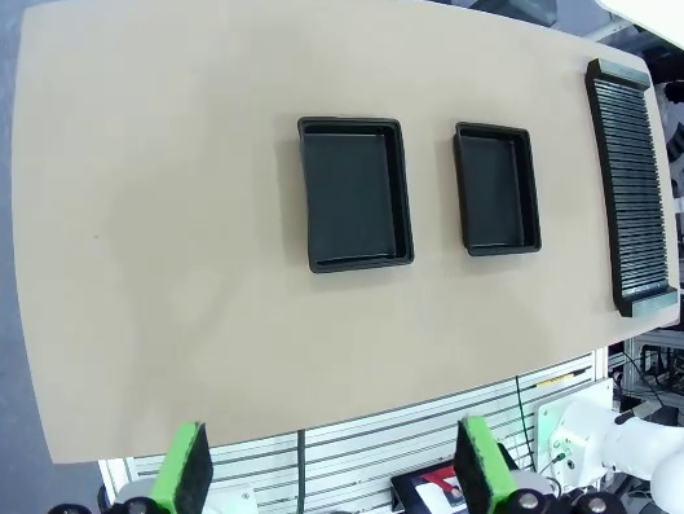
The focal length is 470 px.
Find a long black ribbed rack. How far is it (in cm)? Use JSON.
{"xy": [614, 86], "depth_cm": 72.9}
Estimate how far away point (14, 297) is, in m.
1.18
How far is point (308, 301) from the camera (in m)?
0.58
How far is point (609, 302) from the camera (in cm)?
75.8
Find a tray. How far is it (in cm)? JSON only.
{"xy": [353, 157], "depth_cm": 59.1}
